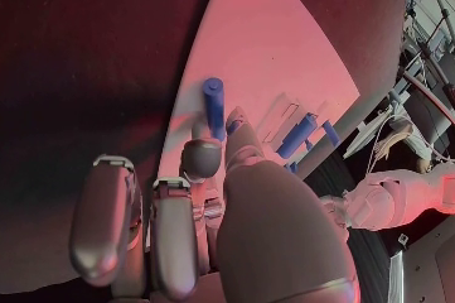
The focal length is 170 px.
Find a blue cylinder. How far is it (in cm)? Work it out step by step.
Pixel: (306, 126)
Edge pixels: (279, 154), (315, 118)
Size in pixels = √((315 - 279)² + (154 - 118)²) = 51 px
Physical size ≈ 6.3 cm
Depth = focal length × physical size / size in pixels = 170 × 6.3 / 51 = 21.0 cm
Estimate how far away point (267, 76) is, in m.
0.139
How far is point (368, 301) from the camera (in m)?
1.392
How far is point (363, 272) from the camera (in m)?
1.520
